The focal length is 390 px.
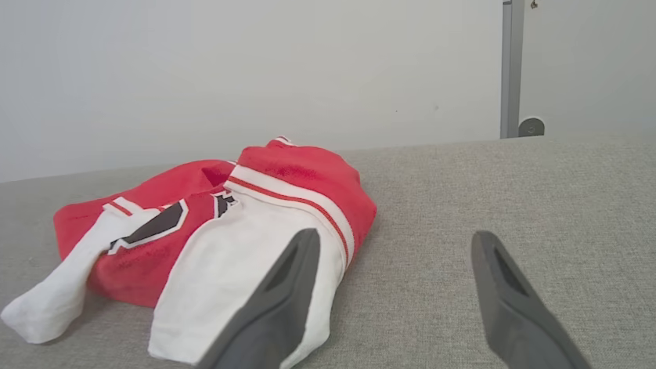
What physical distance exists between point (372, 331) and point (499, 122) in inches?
18.66

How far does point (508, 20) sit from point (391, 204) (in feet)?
1.277

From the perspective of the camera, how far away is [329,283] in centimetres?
22.2

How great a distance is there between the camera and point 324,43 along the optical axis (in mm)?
573

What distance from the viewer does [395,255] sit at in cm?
26.1

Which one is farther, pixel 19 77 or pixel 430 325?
pixel 19 77

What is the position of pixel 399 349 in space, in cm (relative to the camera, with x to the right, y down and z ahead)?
(3.8, 8.8, 20.5)

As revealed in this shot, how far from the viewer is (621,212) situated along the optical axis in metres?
0.246

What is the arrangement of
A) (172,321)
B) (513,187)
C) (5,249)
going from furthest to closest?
(5,249) > (513,187) > (172,321)

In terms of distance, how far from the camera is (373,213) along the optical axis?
27.4 centimetres

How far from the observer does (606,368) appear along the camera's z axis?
6.63 inches

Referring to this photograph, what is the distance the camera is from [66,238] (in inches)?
13.42

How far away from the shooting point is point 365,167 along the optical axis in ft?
1.232

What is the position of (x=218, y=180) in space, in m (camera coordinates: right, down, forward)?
(-0.080, -0.003, 0.303)

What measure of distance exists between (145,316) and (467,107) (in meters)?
0.498

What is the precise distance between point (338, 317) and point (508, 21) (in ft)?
1.633

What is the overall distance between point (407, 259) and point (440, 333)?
58mm

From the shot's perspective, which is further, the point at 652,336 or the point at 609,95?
the point at 609,95

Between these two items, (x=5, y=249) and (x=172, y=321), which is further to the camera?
(x=5, y=249)

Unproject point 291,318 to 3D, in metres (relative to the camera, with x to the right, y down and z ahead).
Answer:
(-0.008, 0.029, 0.088)

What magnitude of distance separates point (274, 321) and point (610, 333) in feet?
0.626

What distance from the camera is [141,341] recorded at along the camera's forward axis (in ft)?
0.836

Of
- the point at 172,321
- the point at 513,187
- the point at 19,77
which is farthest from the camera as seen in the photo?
the point at 19,77
